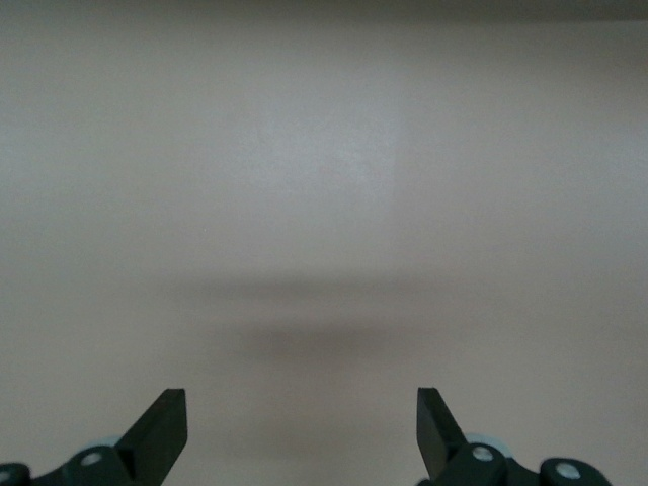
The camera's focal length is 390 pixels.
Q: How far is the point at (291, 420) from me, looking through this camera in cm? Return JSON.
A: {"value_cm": 60.0}
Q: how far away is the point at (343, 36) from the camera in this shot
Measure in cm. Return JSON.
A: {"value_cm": 55.2}
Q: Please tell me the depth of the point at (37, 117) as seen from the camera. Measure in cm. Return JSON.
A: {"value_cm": 55.3}
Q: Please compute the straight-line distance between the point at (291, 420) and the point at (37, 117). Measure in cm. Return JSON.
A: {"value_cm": 57.5}
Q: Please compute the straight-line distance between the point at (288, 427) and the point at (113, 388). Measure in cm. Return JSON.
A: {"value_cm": 27.1}
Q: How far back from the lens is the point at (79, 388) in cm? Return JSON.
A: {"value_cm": 58.9}
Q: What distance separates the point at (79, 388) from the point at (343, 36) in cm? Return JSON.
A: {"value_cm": 64.9}
